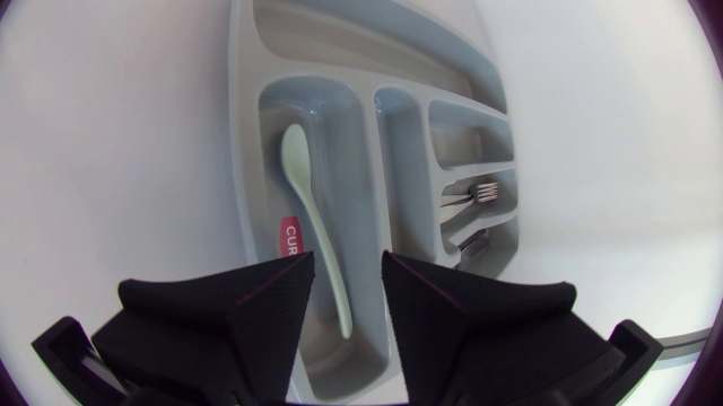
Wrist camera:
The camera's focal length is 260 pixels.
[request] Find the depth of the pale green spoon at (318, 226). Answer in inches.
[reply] 5.6in
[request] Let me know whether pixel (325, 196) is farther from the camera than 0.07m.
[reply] Yes
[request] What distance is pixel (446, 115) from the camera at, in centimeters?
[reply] 23.2cm
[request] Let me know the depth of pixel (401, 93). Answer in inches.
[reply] 6.2in
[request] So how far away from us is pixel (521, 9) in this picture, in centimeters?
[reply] 42.5cm
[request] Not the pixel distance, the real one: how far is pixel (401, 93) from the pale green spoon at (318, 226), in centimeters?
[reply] 9.9cm
